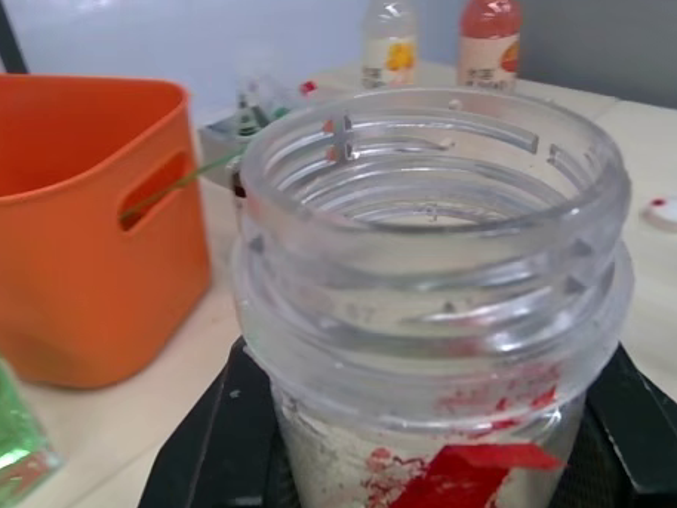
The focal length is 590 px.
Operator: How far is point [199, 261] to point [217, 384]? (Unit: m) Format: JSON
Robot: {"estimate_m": 0.363}
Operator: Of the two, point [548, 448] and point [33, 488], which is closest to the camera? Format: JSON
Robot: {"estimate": "point [548, 448]"}
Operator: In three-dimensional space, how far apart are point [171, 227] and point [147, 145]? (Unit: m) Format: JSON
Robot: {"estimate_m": 0.057}
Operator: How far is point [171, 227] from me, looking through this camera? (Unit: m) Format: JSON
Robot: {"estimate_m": 0.378}
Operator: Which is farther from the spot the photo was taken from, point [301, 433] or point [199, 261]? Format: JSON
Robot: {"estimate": "point [199, 261]"}
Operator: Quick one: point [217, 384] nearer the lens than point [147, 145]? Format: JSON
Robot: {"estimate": true}
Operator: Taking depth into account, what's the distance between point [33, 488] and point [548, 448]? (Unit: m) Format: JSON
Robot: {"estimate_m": 0.344}
